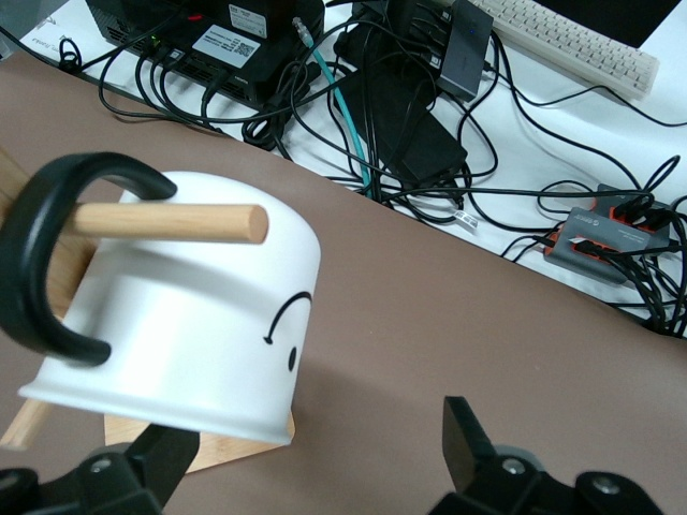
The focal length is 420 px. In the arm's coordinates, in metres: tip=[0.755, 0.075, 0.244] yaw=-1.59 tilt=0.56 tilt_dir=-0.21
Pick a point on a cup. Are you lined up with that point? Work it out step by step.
Cup: pixel (183, 312)
Where the gripper would land: (307, 447)
Gap right in the image ≈ -0.045 m
Gap up in the image ≈ 0.025 m
Image right, in the arm's axes = (cos(yaw), sin(yaw)) = (cos(-1.59), sin(-1.59)) = (-0.019, -1.000)
Image up, in the arm's axes = (-sin(yaw), cos(yaw)) = (1.000, -0.019)
Move = gap right × image right + gap up × image up = -0.045 × (-0.019, -1.000) + 0.025 × (1.000, -0.019) = (0.026, 0.045) m
Goal = tip + move = (0.755, 0.075) + (0.026, 0.045) = (0.781, 0.120) m
Length of the move = √(0.026² + 0.045²) = 0.052 m
Lined up (within 0.02 m)? 0.052 ≥ 0.02, so no
